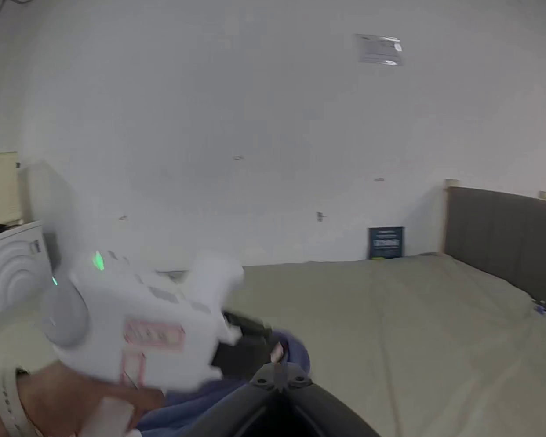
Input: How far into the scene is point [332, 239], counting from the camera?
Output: From the viewpoint of this photo, point [332, 239] is 110.3 cm away.
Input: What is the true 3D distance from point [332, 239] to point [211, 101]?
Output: Point [332, 239] and point [211, 101] are 84.0 cm apart.
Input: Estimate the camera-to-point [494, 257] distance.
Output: The camera is separated from point [494, 257] by 59.7 cm.
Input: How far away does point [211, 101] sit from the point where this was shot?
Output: The distance between the lens and point [211, 101] is 105.9 cm.
